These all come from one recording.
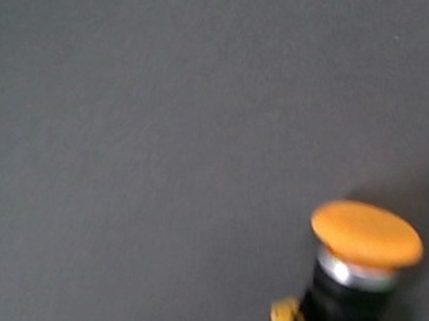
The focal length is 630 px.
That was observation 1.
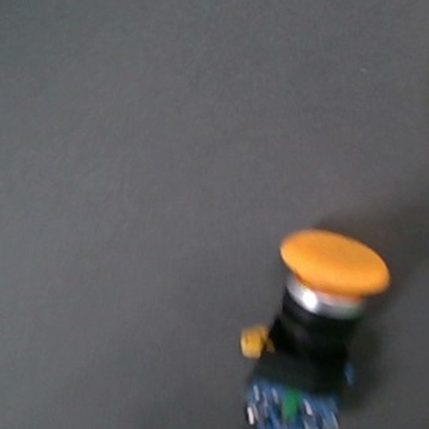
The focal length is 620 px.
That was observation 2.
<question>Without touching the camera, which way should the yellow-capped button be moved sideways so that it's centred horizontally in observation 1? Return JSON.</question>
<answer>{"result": "left"}</answer>
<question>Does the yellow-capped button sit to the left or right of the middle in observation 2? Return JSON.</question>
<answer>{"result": "right"}</answer>
